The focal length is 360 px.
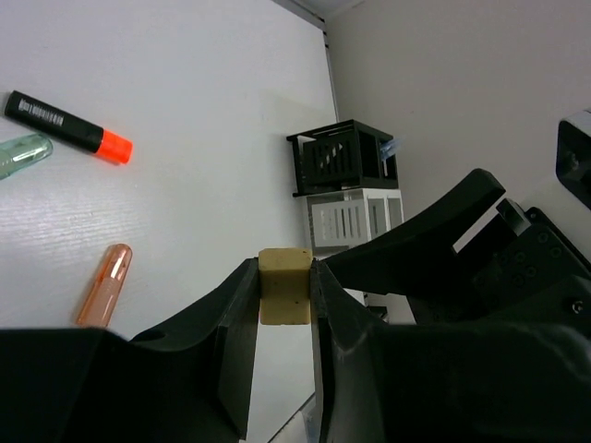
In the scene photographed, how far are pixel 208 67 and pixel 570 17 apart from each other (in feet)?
2.10

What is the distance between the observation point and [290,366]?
0.59 meters

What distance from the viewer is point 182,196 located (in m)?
0.44

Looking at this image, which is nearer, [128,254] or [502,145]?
[128,254]

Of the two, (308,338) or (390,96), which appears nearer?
(308,338)

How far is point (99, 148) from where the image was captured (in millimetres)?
345

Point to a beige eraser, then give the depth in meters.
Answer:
[284,297], 0.143 meters

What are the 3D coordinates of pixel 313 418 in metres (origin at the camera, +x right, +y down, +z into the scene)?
(0.025, 0.335, 0.611)

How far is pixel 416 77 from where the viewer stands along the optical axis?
794 millimetres

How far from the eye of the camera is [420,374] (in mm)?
31

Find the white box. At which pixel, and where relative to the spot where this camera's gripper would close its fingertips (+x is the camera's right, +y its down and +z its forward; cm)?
[355, 216], offset (9.9, -2.7, 43.9)

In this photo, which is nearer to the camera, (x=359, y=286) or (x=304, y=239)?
(x=359, y=286)

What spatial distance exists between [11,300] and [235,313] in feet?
0.96

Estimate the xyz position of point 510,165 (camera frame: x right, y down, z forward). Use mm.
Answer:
(428, -114, 727)

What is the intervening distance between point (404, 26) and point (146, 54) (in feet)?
1.97

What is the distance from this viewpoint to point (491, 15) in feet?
2.29

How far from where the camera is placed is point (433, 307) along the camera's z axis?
232mm

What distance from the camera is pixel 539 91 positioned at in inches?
26.76

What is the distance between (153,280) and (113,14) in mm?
290

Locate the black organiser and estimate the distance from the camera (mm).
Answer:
(340,157), 588 mm
